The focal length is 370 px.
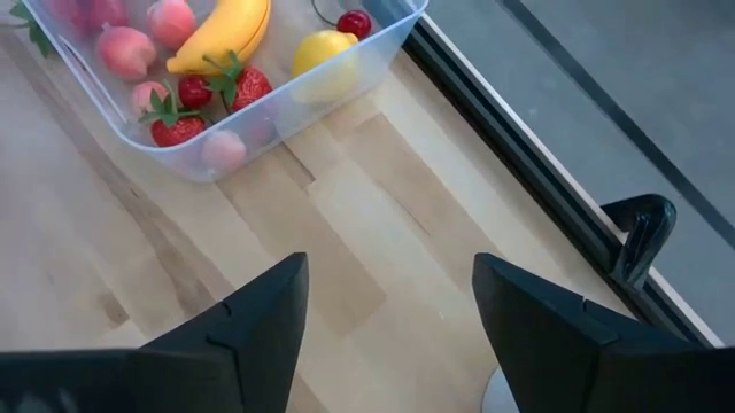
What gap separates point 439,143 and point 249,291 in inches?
9.40

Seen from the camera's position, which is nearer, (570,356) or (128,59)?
(570,356)

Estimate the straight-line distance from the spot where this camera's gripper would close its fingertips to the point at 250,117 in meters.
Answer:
0.129

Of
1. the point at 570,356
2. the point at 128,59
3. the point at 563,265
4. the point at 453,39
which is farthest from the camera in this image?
the point at 453,39

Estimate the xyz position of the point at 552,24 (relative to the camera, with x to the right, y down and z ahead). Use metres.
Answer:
(0.703, -0.692, 1.407)

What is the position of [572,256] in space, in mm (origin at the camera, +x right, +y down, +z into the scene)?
(159, 39, 288)

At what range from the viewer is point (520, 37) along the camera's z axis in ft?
4.459

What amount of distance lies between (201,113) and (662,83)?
5.800ft

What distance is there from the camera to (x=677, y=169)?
1336 millimetres

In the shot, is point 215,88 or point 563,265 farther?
point 563,265

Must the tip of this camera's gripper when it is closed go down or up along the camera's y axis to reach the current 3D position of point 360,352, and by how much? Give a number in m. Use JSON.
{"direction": "down", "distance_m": 0.077}

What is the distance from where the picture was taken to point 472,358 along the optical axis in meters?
0.255

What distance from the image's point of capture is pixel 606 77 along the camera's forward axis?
1387mm

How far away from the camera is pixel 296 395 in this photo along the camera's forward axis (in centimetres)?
23.0

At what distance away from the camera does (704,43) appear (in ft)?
4.992

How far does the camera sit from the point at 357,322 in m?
0.248

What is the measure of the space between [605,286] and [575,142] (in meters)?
1.159

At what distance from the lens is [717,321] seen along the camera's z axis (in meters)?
1.201

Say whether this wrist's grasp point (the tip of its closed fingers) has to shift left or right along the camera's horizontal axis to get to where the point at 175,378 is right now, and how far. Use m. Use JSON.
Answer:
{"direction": "left", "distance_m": 0.032}

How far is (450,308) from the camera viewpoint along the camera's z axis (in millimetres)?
261

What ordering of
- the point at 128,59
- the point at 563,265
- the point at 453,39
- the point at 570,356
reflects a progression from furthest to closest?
the point at 453,39 → the point at 563,265 → the point at 128,59 → the point at 570,356

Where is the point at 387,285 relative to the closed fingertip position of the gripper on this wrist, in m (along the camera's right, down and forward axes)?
(0.003, 0.036, 0.149)

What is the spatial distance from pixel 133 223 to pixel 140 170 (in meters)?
0.036

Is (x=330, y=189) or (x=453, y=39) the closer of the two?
(x=330, y=189)

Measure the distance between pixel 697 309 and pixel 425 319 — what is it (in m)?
1.417

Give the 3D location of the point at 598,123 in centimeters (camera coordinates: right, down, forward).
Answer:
(82.4, -29.7, 132.2)

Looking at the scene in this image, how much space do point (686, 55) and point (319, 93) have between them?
189.5 centimetres
